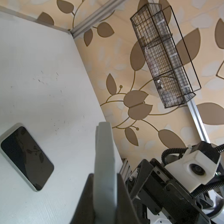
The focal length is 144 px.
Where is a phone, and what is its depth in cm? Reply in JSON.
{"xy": [26, 157], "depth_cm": 34.9}
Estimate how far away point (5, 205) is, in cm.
29.3
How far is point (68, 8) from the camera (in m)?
0.61
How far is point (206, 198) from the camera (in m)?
0.32
